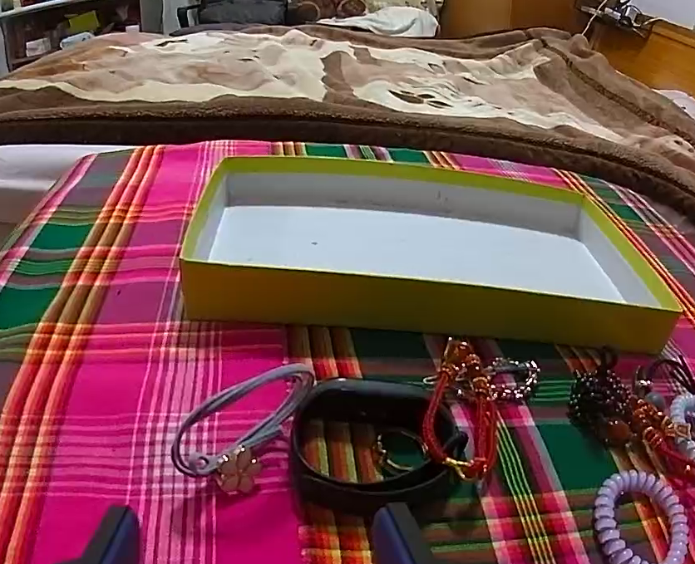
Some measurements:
camera range to pixel 385,167 (mm):
362
shallower of pixel 573,197 and pixel 269,492:
pixel 269,492
farther from viewpoint pixel 183,114 vs pixel 268,80:
pixel 268,80
estimated depth of pixel 287,383 (mm):
215
pixel 317,275 depth (from camera) (mm):
231
pixel 385,167 to pixel 287,383 dist (mm):
201
3D dist pixel 317,275 to pixel 268,80 (mm):
824
